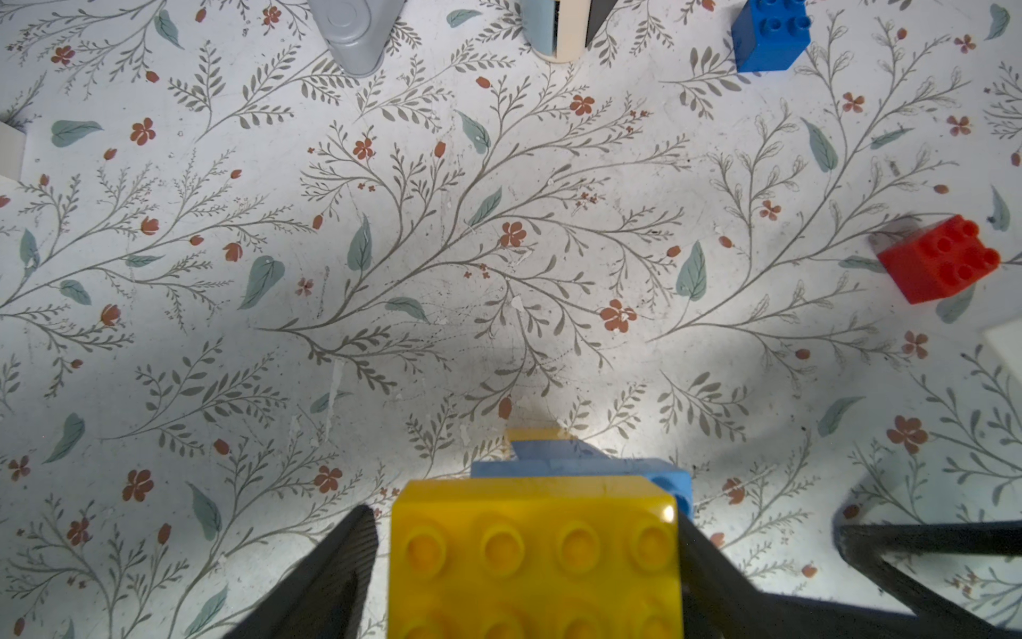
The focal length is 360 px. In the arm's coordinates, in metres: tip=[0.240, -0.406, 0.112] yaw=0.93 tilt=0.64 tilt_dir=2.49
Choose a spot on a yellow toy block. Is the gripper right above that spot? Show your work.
Yellow toy block: at (533, 554)
Where the gripper would land: (510, 522)
Error right in the picture ≈ 0.005 m
Error up in the picture ≈ 0.002 m
Picture right, in the arm's axes = (cos(yaw), sin(yaw)) = (cos(0.93), sin(0.93)) = (0.598, 0.802)
Picture up, in the arm's axes = (-sin(yaw), cos(yaw)) = (-0.802, 0.598)
Move = error right × picture right + error up × picture up = 0.005 × (0.598, 0.802) + 0.002 × (-0.802, 0.598) = (0.001, 0.005) m
Target = tip + move = (0.240, -0.406) + (0.001, 0.005) = (0.241, -0.401) m
Distance to move = √(0.001² + 0.005²) = 0.005 m
Lined up (within 0.02 m)? 0.005 < 0.02, so yes
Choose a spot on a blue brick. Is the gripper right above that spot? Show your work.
Blue brick: at (771, 33)
Where the gripper would land: (510, 522)
Error right in the picture ≈ 0.153 m
Error up in the picture ≈ 0.220 m
Picture right, in the arm's axes = (cos(yaw), sin(yaw)) = (cos(0.93), sin(0.93)) = (0.598, 0.802)
Picture up, in the arm's axes = (-sin(yaw), cos(yaw)) = (-0.802, 0.598)
Move = error right × picture right + error up × picture up = 0.153 × (0.598, 0.802) + 0.220 × (-0.802, 0.598) = (-0.085, 0.254) m
Target = tip + move = (0.240, -0.406) + (-0.085, 0.254) = (0.155, -0.152) m
Distance to move = √((-0.085)² + 0.254²) = 0.268 m
Lined up (within 0.02 m)? 0.268 ≥ 0.02, so no
